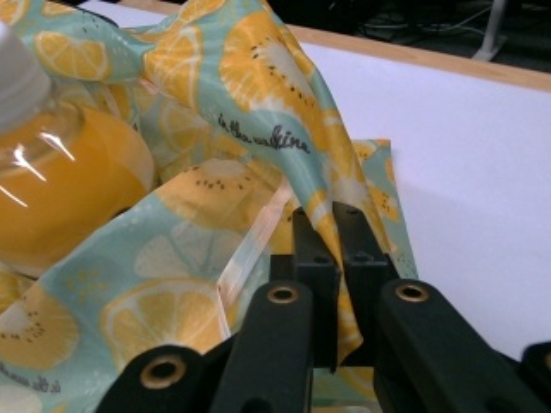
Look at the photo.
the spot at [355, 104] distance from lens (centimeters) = 33.6
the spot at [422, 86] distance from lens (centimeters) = 33.8
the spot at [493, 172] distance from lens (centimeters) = 25.6
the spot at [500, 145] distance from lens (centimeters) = 27.2
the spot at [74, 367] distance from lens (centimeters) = 16.4
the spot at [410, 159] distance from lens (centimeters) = 27.7
